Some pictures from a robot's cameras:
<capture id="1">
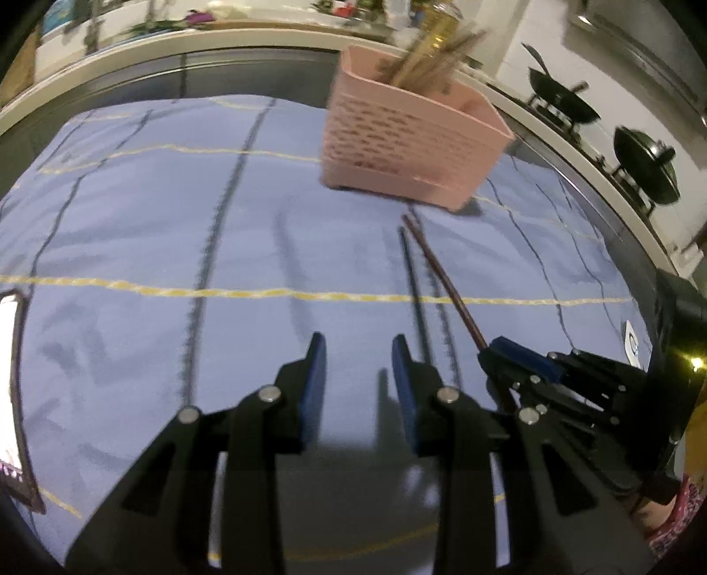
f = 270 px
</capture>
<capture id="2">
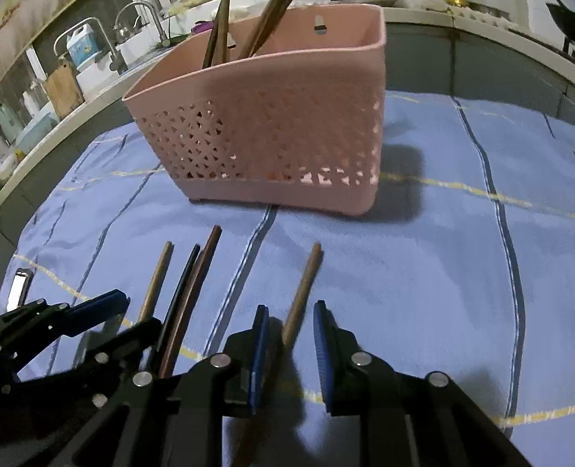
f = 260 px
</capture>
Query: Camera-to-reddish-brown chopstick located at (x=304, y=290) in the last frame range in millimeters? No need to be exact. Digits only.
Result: 133
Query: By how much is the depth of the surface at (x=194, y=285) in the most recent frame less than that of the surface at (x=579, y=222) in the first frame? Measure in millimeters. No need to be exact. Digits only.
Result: 267
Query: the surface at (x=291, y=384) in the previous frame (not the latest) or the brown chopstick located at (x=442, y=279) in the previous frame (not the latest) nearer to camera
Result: surface at (x=291, y=384) in the previous frame (not the latest)
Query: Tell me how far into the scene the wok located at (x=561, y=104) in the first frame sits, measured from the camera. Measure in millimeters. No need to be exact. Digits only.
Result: 549
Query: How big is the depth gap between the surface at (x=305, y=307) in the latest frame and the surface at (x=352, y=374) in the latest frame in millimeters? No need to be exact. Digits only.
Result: 59
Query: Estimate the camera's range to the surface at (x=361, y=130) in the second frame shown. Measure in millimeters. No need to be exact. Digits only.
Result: 108
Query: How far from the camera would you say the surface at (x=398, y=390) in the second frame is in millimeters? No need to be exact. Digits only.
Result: 57
